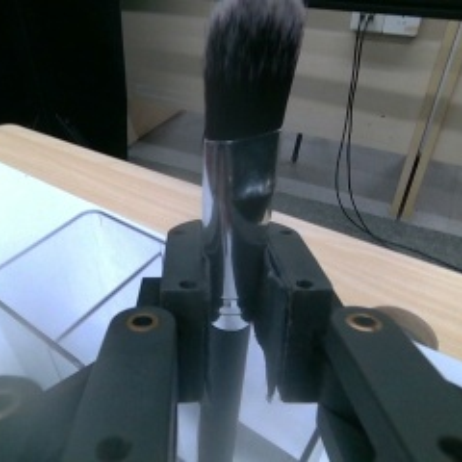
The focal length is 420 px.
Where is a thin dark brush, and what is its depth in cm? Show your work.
Pixel: (255, 25)
Edges: (205, 70), (293, 70)
Size in the image = 293 - 205 = 88 px
Real size ~ 1.5 cm
Distance from the camera = focal length * real size / size in the image = 420 * 1.5 / 88 = 7.2 cm
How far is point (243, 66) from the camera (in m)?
0.069
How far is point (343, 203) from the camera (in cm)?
151.8
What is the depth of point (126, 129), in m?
1.374
